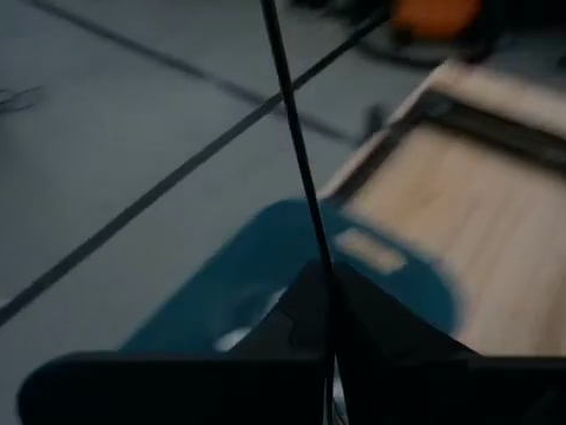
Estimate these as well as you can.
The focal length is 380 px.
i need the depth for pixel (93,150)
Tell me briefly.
Depth: 6.4 feet.

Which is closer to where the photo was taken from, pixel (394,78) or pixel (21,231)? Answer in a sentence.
It looks like pixel (21,231) is nearer.

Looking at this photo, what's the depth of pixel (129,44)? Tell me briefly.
Approximately 8.8 feet.

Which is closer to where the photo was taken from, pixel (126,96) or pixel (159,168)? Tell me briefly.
Pixel (159,168), by the look of it.

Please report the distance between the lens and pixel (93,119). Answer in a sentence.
It's 7.0 feet away.

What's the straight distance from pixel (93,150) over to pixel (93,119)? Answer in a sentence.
The distance is about 0.9 feet.

